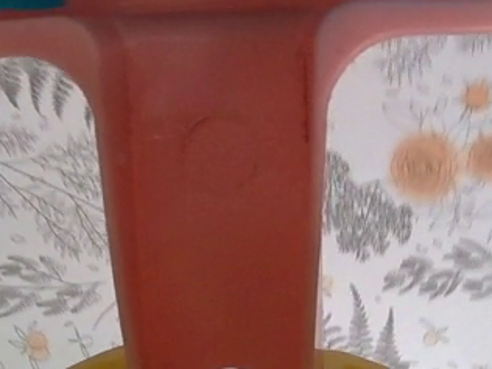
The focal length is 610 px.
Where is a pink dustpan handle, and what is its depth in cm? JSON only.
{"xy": [210, 103], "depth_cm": 6.6}
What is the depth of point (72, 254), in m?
0.359
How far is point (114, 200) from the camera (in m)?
0.069
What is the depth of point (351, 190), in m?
0.365
